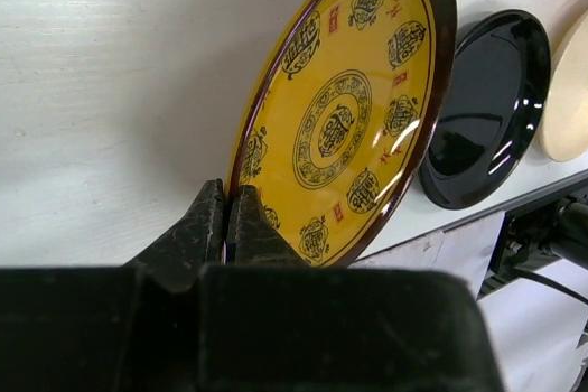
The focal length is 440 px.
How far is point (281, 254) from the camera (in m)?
0.086
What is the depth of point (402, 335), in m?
0.031
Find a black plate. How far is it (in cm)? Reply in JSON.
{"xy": [488, 112], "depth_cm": 33.6}
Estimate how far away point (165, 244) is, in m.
0.092
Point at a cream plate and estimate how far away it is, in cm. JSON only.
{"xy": [578, 95], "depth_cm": 41.5}
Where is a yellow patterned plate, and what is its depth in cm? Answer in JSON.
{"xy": [342, 124], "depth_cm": 19.9}
